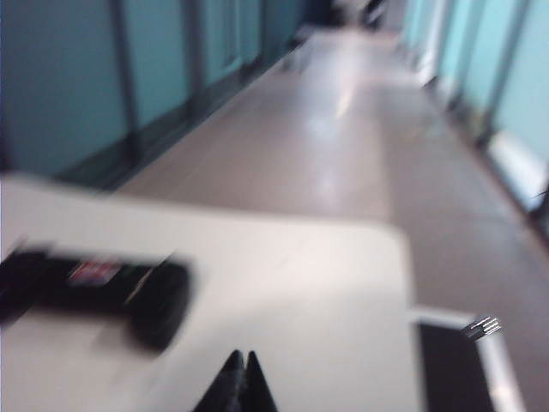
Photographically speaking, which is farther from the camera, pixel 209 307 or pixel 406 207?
pixel 406 207

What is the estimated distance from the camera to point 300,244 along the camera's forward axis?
0.551 m

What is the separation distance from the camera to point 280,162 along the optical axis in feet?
9.176

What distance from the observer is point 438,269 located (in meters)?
1.716

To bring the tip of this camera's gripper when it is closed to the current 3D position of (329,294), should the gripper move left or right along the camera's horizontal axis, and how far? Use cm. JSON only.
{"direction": "right", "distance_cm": 6.8}

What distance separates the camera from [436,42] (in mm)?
4925

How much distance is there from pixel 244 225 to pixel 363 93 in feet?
14.919

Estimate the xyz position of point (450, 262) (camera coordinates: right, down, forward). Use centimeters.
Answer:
(77.5, 26.0, 177.2)

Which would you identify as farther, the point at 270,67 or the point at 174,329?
the point at 270,67

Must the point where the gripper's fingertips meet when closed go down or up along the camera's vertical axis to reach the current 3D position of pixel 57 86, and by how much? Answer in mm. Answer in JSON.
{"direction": "up", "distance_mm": 577}

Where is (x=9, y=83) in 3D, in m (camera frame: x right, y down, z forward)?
(-1.050, -0.470, 1.516)

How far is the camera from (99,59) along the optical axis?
6.733 feet

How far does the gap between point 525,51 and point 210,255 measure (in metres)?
2.775

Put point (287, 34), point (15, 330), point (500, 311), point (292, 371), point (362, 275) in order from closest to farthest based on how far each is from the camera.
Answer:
point (292, 371) → point (15, 330) → point (362, 275) → point (500, 311) → point (287, 34)

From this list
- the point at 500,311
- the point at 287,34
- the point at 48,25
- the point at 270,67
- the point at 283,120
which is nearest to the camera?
the point at 500,311

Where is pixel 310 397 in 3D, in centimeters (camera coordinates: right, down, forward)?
(2.7, 16.8, 34.1)

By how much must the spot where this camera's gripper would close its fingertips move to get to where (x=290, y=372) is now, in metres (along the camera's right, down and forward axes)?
(0.019, 0.119, 0.267)

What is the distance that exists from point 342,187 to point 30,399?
87.69 inches

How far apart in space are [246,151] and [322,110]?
1.443 meters

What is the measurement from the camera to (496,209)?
7.382 ft

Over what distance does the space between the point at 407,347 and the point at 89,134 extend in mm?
2070

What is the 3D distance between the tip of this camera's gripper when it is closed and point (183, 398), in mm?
284

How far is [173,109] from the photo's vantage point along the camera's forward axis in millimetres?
3037

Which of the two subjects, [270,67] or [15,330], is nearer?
[15,330]

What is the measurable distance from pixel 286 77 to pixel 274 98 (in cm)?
114.6

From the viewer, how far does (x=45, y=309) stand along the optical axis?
404mm

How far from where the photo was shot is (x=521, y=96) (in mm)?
2511
